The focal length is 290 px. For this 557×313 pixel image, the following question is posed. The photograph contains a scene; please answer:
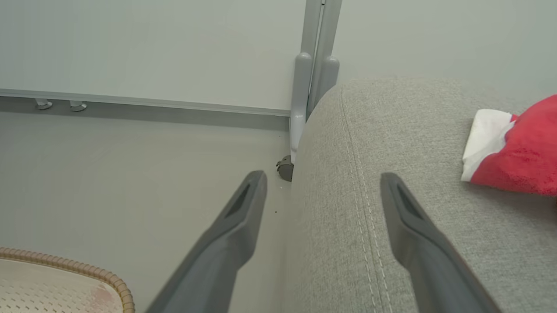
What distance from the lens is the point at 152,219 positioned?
0.579 metres

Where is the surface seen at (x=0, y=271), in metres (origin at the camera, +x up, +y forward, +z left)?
(-0.139, 0.363, 0.333)

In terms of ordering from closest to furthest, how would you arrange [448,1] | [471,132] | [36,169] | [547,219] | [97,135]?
[547,219], [471,132], [448,1], [36,169], [97,135]

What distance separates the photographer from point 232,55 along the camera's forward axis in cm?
68.6

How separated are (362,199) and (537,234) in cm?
10.9

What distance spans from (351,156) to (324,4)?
490mm

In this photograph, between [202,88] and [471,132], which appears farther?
[202,88]

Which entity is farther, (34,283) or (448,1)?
(448,1)

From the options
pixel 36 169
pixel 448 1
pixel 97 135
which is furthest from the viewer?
pixel 97 135

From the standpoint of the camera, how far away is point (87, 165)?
2.222ft

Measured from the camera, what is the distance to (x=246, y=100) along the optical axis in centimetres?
76.0

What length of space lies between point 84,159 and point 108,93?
17.5 centimetres

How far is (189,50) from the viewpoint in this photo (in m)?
0.682

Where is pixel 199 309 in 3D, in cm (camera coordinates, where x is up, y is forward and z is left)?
(-3.4, 6.4, 1.7)

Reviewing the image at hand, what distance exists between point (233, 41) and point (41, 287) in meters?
0.549

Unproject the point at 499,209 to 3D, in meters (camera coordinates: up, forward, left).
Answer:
(-0.035, 0.169, -0.143)

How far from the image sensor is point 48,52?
687 mm

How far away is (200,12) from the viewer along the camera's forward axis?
2.058 ft

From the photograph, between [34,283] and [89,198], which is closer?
[34,283]

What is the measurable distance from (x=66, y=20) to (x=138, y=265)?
539mm

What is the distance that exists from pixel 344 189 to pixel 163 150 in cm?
60.8

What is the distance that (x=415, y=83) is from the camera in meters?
0.321

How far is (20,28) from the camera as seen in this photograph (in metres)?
0.651
